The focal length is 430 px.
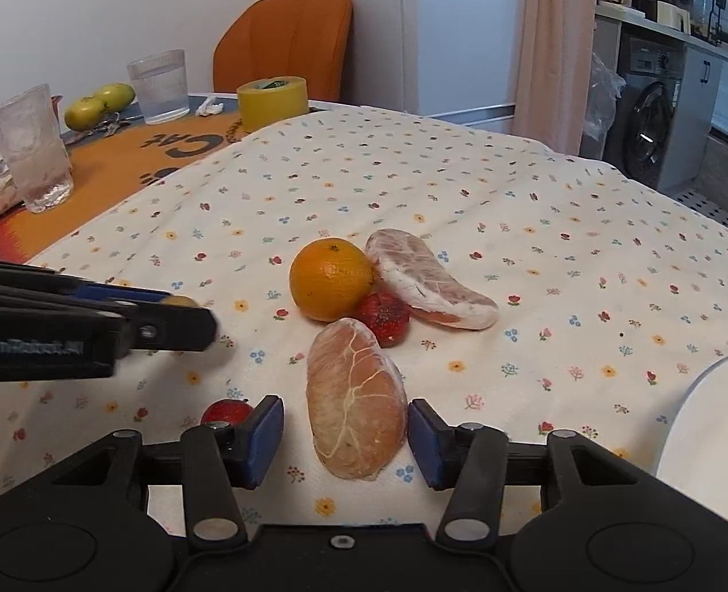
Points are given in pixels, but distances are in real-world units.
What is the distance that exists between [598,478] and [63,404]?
220 millimetres

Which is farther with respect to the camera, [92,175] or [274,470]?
[92,175]

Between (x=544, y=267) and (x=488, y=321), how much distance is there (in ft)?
0.228

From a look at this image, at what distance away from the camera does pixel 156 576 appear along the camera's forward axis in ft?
0.137

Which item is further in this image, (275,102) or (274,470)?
(275,102)

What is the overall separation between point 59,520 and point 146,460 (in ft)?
0.112

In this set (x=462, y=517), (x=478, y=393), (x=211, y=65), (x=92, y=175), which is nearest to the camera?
(x=462, y=517)

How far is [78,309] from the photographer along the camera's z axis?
0.102 meters

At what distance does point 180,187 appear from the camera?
1.064ft

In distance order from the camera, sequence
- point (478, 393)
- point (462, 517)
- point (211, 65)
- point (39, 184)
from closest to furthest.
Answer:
point (462, 517)
point (478, 393)
point (39, 184)
point (211, 65)

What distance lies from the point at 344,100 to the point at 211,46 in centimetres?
43.4

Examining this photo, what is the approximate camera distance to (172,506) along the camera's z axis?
0.429 ft

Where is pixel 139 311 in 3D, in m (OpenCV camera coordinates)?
(-0.074, 0.005, 0.127)

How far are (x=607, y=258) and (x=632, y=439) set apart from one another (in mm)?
130

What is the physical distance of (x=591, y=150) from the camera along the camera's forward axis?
4.084ft

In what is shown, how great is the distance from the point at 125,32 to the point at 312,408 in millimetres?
1206

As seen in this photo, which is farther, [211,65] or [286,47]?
[211,65]

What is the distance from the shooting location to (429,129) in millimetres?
418

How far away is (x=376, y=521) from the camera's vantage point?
13.6cm

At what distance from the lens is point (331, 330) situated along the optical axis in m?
0.157

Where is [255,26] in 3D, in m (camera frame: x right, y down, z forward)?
(-0.290, -0.752, 0.991)

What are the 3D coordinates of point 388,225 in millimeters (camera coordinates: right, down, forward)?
(16, -45, 270)

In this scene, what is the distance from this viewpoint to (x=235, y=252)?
0.860 ft
